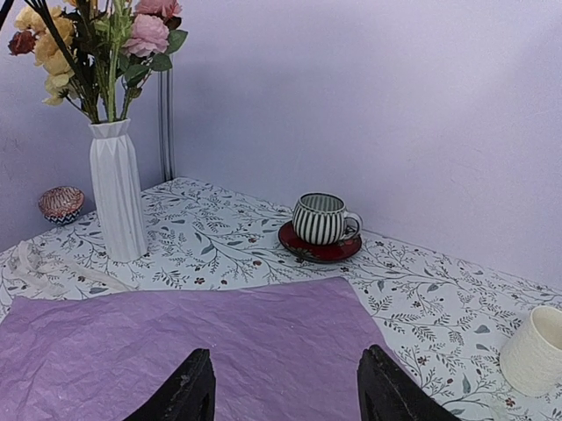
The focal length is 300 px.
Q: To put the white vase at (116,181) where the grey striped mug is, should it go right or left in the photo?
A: right
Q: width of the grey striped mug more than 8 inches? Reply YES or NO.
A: NO.
